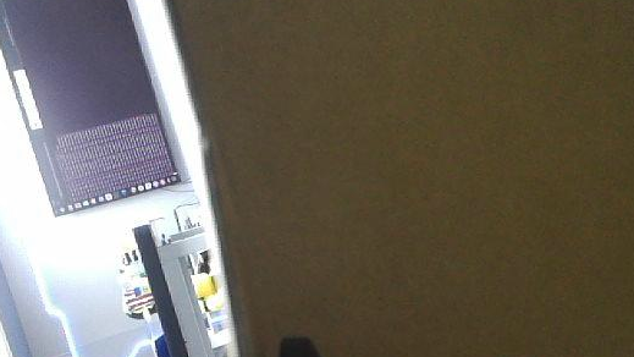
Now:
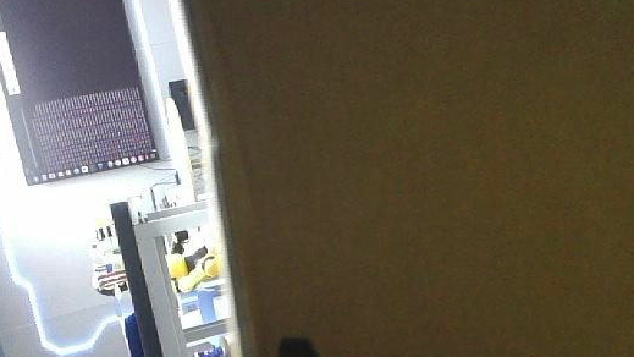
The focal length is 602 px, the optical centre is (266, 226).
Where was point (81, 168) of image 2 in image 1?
[105, 195]
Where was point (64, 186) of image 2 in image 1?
[89, 214]
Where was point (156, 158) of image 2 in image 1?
[178, 180]
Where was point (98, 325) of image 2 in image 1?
[131, 350]
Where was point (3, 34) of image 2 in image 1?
[22, 72]
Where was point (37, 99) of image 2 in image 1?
[59, 132]
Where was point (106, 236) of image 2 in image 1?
[133, 260]
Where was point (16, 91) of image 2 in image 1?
[38, 125]
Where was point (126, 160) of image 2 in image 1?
[148, 185]
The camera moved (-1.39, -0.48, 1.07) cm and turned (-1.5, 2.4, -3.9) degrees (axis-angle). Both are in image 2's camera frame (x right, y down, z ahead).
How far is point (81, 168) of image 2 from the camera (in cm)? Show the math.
Same point in image 1: (105, 195)
Lens distortion: small
With the camera's turn undone = (105, 195) rotated by (1.5, -2.4, 3.9) degrees = (80, 167)
Parallax in x = 80 - 81 = -1 px, too small to triangulate
Depth ~ 442.8 cm
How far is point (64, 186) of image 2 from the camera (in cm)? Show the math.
Same point in image 1: (89, 214)
Lens distortion: small
With the camera's turn undone = (89, 214) rotated by (1.5, -2.4, 3.9) degrees = (63, 185)
Parallax in x = 63 - 64 = -1 px, too small to triangulate
Depth ~ 446.8 cm
